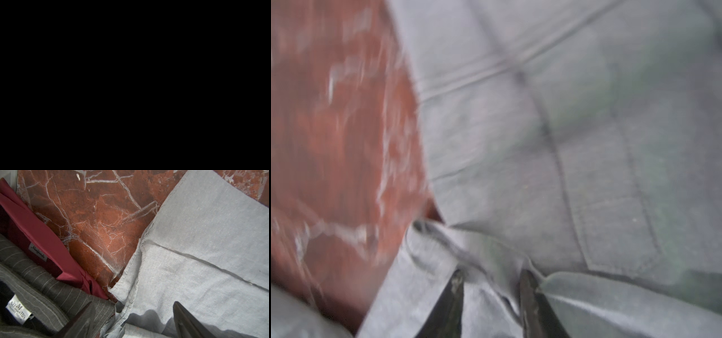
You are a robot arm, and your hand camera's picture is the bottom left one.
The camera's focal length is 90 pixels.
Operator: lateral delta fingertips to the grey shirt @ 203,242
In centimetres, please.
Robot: 11.0 cm to the right.
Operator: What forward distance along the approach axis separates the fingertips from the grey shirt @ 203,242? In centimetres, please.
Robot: 7.6 cm.
